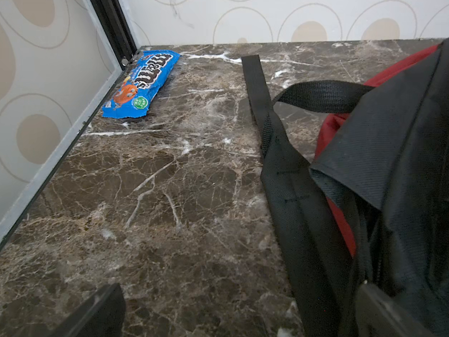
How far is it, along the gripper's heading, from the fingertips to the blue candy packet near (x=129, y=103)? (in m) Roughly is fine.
0.22 m

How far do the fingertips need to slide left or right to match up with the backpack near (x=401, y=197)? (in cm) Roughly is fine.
9 cm to the right

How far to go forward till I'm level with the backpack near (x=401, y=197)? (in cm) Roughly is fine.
5 cm

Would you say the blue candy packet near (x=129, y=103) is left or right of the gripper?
left

